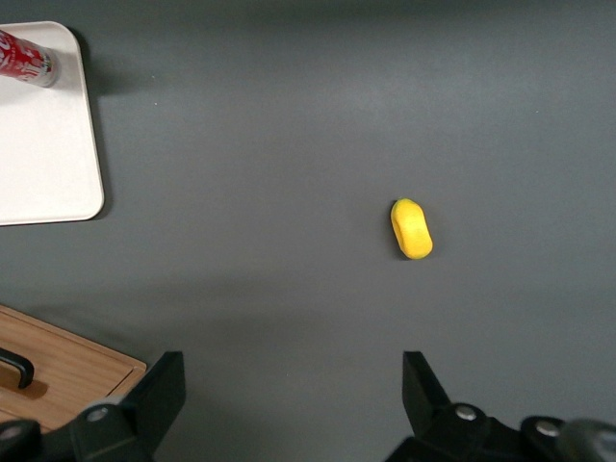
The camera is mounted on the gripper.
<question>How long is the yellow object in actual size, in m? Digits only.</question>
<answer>0.084</answer>
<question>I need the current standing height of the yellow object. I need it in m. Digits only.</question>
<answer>0.050</answer>
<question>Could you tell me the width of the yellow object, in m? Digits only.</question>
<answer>0.044</answer>
